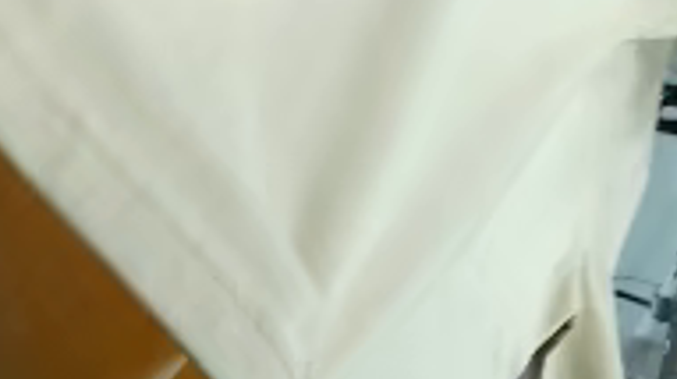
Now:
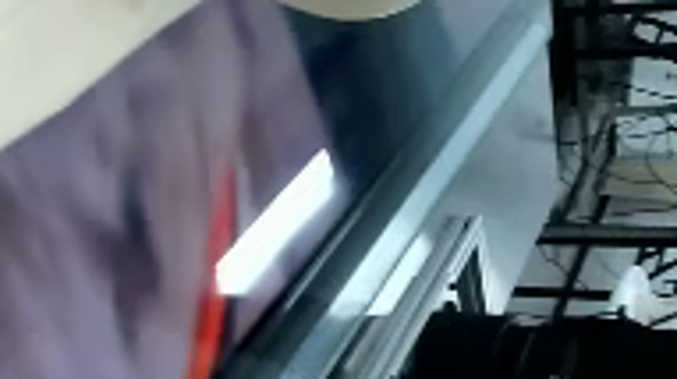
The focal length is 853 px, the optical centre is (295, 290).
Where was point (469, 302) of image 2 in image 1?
out of view
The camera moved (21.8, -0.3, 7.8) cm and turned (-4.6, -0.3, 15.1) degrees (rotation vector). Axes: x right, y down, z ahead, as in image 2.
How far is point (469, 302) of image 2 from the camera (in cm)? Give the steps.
In image 1: out of view, so can't triangulate
Depth by eye ≈ 88.0 cm
